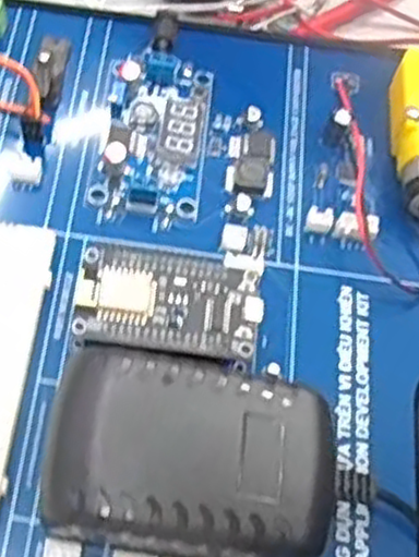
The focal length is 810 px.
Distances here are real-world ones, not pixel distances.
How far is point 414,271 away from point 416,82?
6.9cm

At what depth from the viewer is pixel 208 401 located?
0.732 feet

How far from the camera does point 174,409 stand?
22.0cm

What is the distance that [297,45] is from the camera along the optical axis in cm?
32.4

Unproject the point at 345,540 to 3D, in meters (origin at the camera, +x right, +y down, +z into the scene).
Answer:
(0.040, 0.077, 0.249)

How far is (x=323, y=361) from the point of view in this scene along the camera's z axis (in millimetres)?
271

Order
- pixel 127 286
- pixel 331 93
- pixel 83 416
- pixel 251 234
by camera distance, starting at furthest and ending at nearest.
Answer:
pixel 331 93 > pixel 251 234 > pixel 127 286 > pixel 83 416

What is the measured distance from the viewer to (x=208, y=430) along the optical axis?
0.722 feet

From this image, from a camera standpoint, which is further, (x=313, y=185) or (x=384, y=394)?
(x=313, y=185)

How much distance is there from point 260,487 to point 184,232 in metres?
0.099

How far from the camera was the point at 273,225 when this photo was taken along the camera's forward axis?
29.0 centimetres

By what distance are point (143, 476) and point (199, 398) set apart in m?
0.026

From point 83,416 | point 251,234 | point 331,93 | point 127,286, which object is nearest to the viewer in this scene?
point 83,416

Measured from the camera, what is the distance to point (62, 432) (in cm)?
21.9

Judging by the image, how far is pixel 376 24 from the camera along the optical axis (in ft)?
1.262

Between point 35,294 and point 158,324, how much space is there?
4.4 centimetres

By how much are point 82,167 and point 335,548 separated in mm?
151

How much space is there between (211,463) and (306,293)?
0.084 meters

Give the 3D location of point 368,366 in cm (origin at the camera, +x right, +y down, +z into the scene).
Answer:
(5.1, 2.9, 27.2)

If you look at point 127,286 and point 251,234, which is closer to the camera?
point 127,286

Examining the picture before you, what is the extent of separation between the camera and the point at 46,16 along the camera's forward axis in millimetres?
314

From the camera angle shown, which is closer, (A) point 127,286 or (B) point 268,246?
(A) point 127,286

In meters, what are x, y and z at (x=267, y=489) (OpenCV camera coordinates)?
(0.015, 0.055, 0.217)
